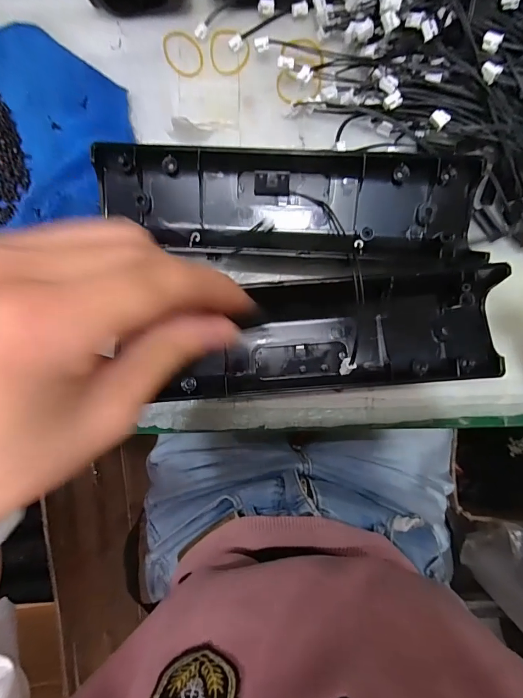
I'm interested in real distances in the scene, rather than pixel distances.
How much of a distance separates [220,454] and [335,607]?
24.5cm

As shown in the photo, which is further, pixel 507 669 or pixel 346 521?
pixel 346 521

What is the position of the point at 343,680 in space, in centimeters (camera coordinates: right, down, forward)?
(4.1, 16.8, 19.4)

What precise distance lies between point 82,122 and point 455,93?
0.791 feet

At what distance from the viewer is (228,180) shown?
0.840ft

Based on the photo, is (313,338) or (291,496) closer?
(313,338)

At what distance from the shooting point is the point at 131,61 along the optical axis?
267 millimetres

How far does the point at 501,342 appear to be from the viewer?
25.4cm

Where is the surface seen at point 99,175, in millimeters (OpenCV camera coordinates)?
(-107, -115, 253)

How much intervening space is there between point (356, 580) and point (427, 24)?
34.6 centimetres

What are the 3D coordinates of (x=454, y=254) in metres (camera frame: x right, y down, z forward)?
(0.127, -0.062, 0.252)

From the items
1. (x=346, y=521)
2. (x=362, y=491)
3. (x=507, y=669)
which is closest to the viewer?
(x=507, y=669)

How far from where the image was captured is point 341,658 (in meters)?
0.205

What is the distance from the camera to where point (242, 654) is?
0.687ft

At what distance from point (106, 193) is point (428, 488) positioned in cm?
44.3

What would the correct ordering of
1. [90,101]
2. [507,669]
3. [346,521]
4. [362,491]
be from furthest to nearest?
[362,491]
[346,521]
[90,101]
[507,669]

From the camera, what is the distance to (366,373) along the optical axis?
0.836ft

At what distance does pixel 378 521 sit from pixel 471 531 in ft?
2.501

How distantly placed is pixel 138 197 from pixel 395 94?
0.177 m

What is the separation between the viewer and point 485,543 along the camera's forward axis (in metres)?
0.891

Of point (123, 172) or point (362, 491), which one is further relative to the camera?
point (362, 491)

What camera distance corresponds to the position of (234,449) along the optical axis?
18.14 inches

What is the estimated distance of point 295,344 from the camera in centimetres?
25.7
